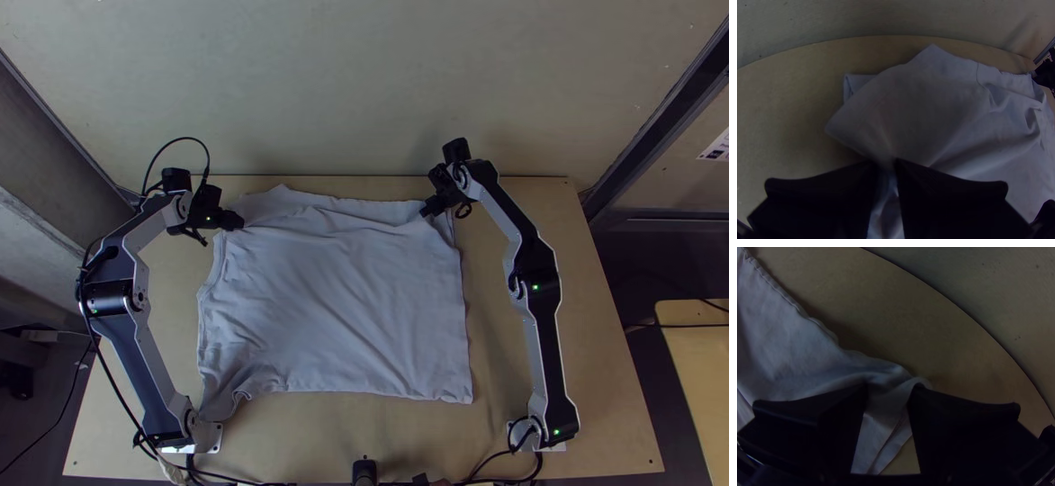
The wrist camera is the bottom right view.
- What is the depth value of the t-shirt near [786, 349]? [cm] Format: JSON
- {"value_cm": 10.4}
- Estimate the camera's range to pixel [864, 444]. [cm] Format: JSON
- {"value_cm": 10.9}
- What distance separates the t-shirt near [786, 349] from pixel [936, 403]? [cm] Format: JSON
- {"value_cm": 12.1}
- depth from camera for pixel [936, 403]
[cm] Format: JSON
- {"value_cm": 6.8}
